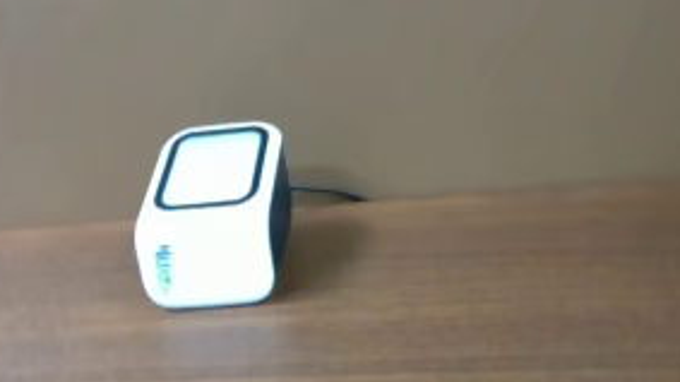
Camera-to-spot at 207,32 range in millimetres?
approximately 605mm

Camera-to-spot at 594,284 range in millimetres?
approximately 469mm

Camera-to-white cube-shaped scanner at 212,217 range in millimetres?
approximately 510mm

